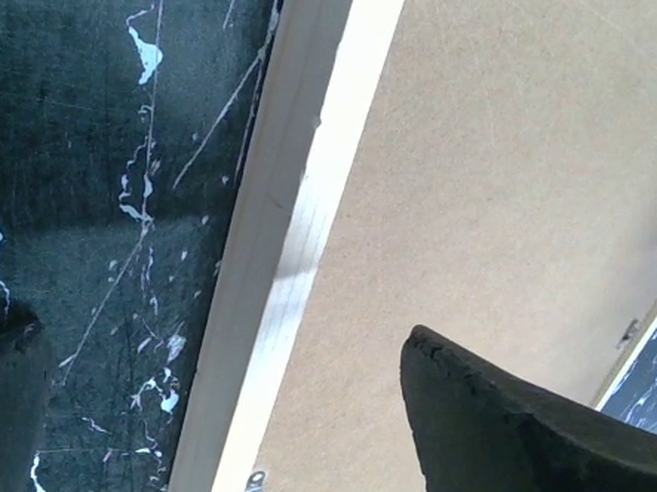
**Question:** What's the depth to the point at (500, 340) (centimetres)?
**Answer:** Its depth is about 30.4 cm.

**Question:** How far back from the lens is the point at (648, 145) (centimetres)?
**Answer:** Roughly 28.5 cm from the viewpoint.

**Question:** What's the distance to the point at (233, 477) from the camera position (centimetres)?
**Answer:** It's roughly 19.6 cm from the lens.

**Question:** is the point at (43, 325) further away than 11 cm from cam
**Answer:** Yes.

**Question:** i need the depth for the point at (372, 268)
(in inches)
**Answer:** The depth is 8.0 in.

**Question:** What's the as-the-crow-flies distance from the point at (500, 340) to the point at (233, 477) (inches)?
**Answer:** Approximately 6.1 in.

